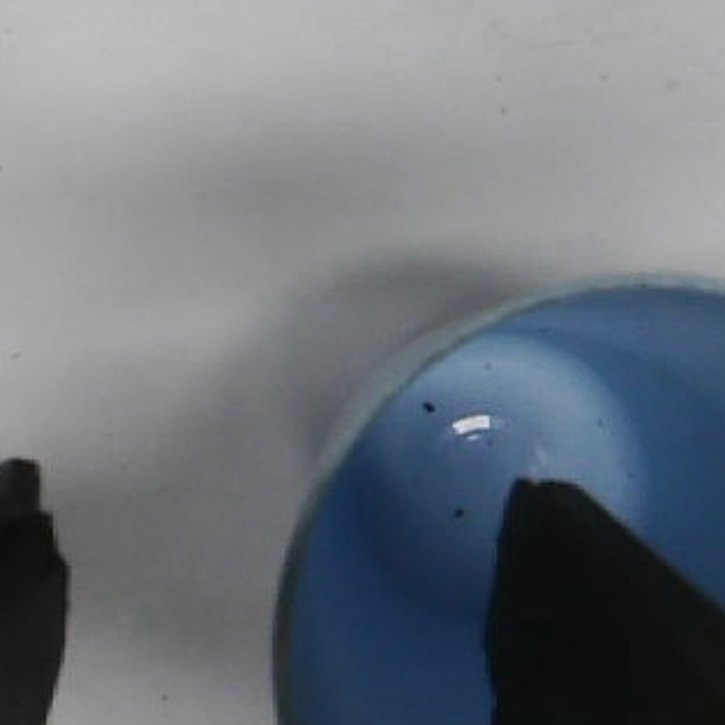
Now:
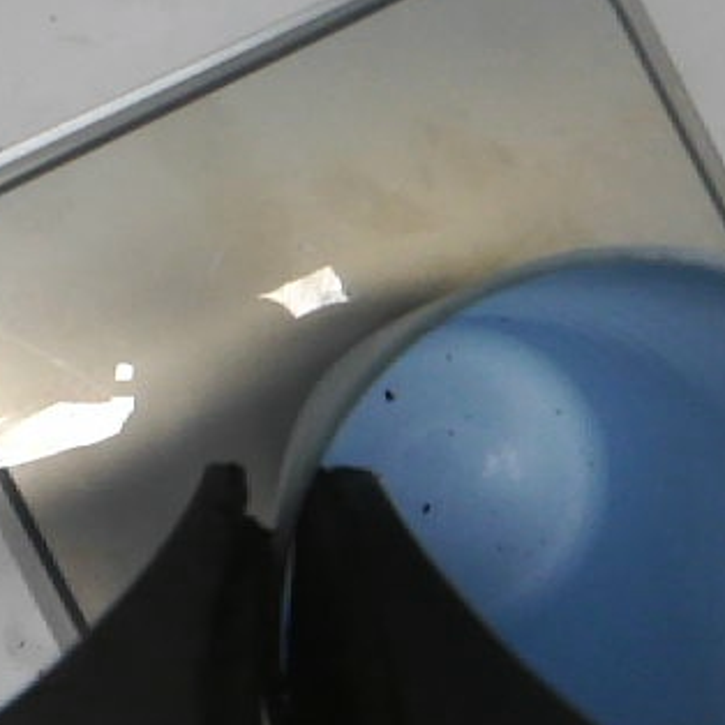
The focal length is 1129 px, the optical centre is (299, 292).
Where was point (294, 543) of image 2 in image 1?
on the gripper
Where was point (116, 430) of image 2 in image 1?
out of view
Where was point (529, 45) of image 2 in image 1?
out of view
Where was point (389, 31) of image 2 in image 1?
out of view
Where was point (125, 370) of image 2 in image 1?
out of view
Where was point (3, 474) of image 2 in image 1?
out of view
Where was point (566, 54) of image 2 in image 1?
out of view
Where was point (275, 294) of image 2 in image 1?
out of view
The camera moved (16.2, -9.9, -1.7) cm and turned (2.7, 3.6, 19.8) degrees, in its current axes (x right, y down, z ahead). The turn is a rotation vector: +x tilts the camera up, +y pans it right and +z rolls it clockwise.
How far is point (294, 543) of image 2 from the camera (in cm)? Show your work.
Same point in image 1: it moves with the camera, so can't triangulate
Depth by eye ≈ 11.8 cm
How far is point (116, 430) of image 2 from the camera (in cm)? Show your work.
Same point in image 1: out of view, so can't triangulate
Depth by eye ≈ 19.1 cm
